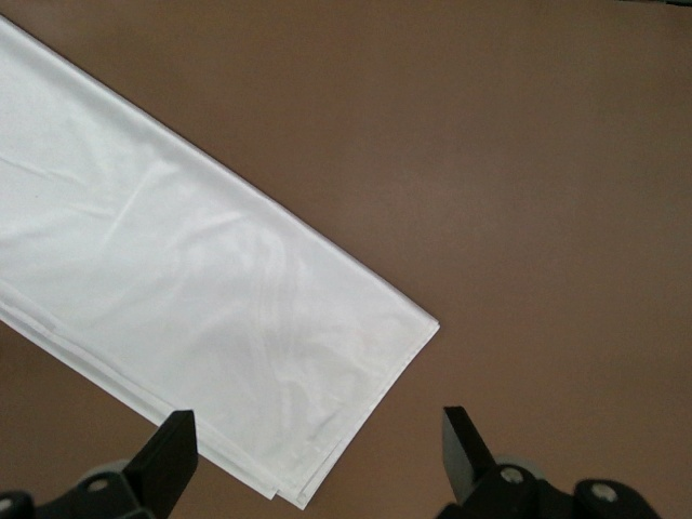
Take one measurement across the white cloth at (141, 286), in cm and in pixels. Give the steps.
Real size ≈ 35.2 cm
Opposite edges: (83, 373), (223, 167)
Size in the image = √((223 − 83)² + (373 − 167)²) = 249 px
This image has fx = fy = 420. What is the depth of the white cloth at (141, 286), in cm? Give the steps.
Distance = focal length × real size ÷ size in the image = 420 × 35.2 ÷ 249 = 59.4 cm
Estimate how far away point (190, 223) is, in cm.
57.8
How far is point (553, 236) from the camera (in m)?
0.578
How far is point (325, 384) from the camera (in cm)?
58.7
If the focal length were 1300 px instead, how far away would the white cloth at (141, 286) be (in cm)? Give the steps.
Distance = focal length × real size ÷ size in the image = 1300 × 35.2 ÷ 249 = 183.8 cm
